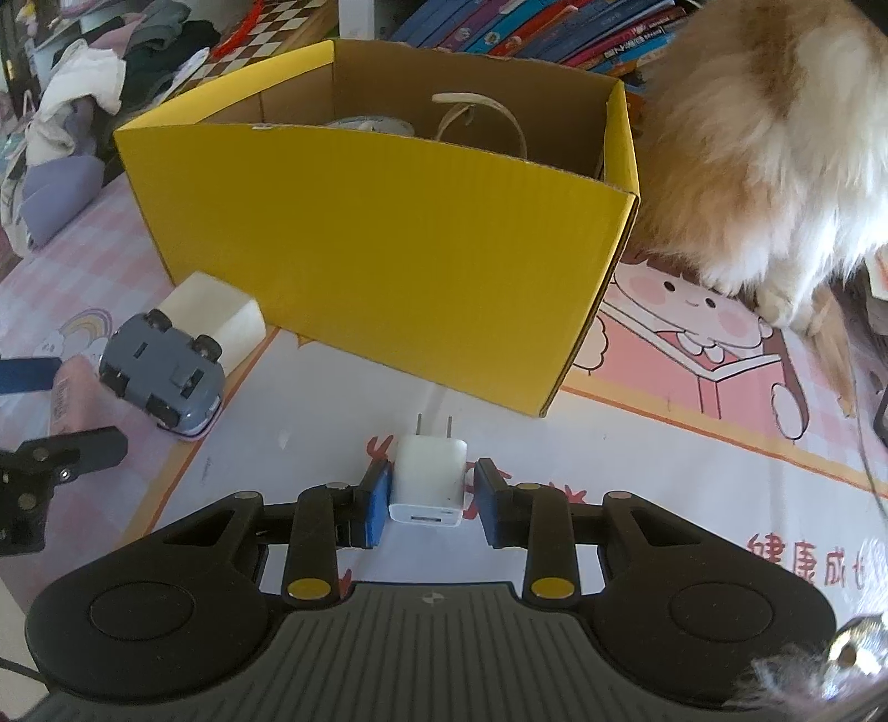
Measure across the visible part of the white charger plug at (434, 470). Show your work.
True size ≈ 2.4 cm
Edge pixels: (394, 467), (465, 473)
Apparent size = sqrt((465 - 394)^2 + (473 - 467)^2) = 71 px
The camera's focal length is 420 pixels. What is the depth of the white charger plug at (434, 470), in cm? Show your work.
Distance = focal length * true size / apparent size = 420 * 2.4 / 71 = 14.2 cm
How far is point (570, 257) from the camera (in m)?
0.12
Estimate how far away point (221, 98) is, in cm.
19.3
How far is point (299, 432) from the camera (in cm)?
18.1
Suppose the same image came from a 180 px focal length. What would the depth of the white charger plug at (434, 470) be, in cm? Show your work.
Distance = focal length * true size / apparent size = 180 * 2.4 / 71 = 6.1 cm
